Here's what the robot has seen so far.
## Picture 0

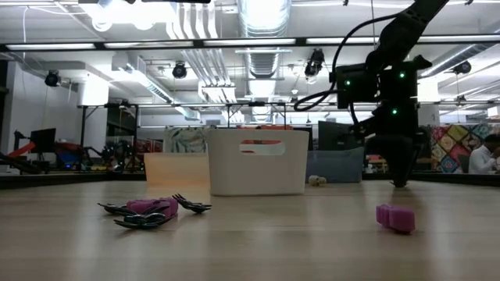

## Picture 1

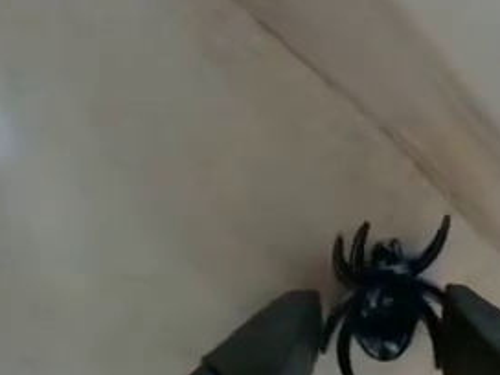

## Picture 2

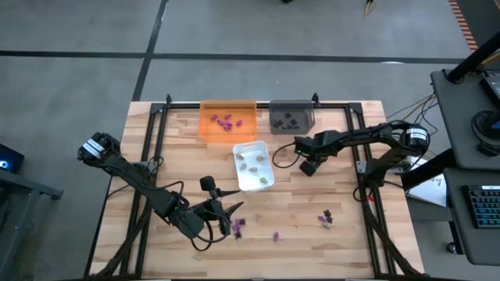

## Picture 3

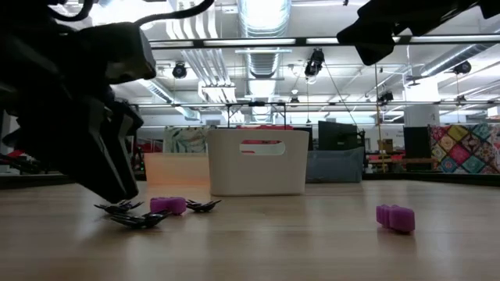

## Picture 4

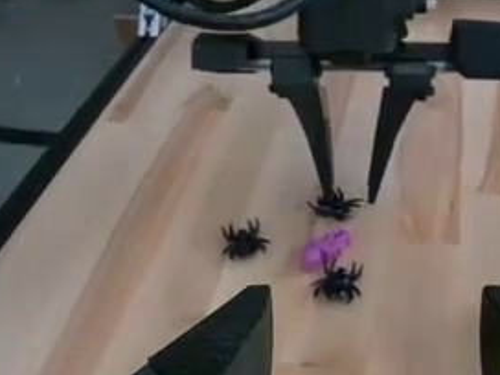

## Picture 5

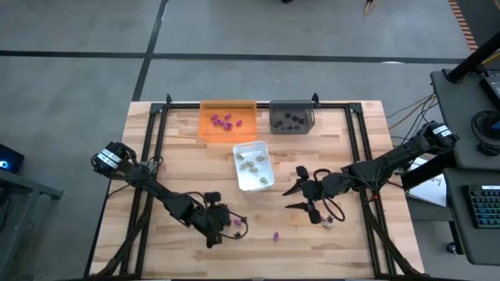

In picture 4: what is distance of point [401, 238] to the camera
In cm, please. I'd say 34.8 cm.
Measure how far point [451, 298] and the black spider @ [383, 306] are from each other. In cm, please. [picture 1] ~1.3 cm
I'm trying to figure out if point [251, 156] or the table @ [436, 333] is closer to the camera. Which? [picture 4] The closer one is the table @ [436, 333].
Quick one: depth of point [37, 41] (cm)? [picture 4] Point [37, 41] sits about 237.9 cm away.
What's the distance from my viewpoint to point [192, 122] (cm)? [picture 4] Point [192, 122] sits about 46.0 cm away.
